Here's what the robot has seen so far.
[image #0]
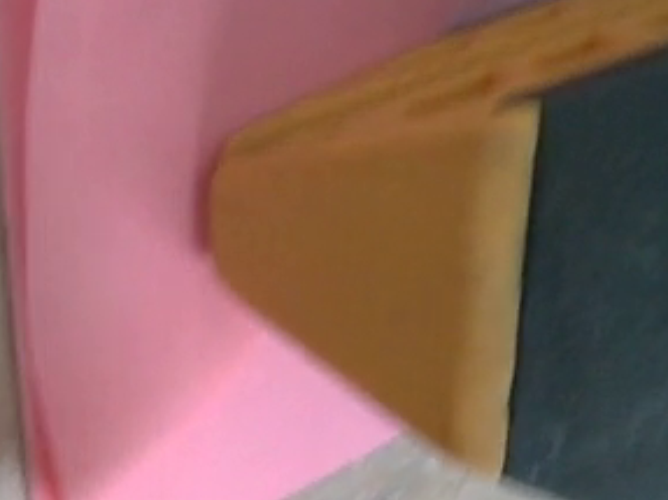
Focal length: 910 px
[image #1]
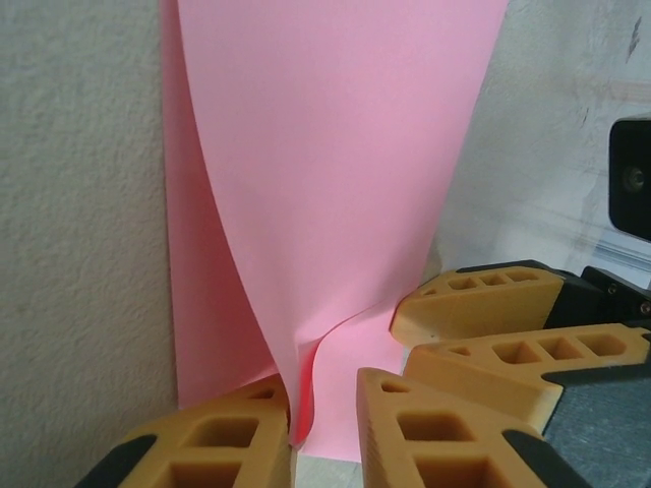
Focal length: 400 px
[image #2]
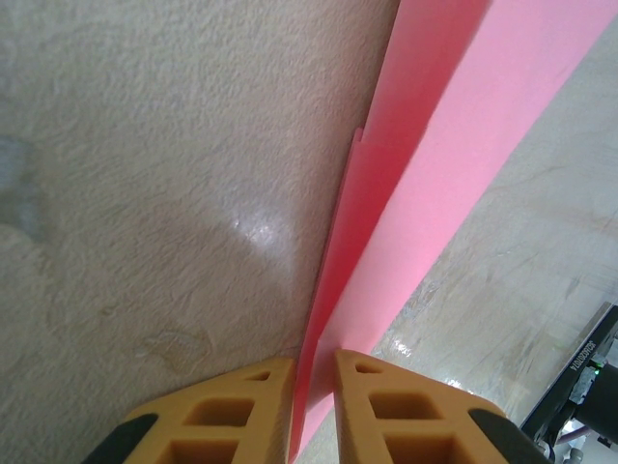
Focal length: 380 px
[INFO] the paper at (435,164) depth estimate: 3.9 inches.
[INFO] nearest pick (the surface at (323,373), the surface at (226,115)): The surface at (226,115).
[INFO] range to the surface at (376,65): 3.0 inches.
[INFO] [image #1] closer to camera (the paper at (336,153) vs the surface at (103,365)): The surface at (103,365).
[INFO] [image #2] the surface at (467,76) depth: 3.8 inches.
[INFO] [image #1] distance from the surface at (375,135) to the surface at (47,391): 3.4 inches.
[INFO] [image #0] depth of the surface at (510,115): 3.0 inches.
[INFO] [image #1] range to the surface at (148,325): 2.8 inches.
